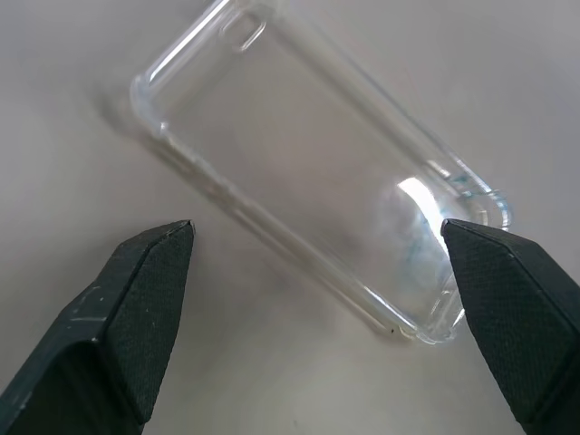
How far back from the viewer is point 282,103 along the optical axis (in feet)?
0.375

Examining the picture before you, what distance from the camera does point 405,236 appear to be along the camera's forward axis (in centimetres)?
12.1

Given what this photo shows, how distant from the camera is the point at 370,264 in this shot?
11.6 cm

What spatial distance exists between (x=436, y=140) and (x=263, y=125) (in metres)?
0.062

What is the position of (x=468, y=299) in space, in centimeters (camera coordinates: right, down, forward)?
(4.3, 2.0, 8.6)

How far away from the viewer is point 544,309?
0.060 m

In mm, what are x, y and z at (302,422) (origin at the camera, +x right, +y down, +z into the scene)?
(3, 59, 102)

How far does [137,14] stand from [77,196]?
2.17 inches

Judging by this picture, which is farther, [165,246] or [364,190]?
[364,190]

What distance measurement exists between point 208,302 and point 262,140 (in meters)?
0.051

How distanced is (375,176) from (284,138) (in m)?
0.034

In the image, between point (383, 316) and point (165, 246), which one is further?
point (383, 316)

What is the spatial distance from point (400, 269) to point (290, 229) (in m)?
0.040

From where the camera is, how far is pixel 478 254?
8.2 centimetres

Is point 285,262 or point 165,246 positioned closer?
point 165,246

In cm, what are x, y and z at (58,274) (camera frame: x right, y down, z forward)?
(-5.8, 1.4, 8.8)

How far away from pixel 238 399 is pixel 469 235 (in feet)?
0.240

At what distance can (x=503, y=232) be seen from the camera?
8.2 cm

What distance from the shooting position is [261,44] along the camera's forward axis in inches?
4.47

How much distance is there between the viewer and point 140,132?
100mm

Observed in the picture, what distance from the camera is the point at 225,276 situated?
0.336ft
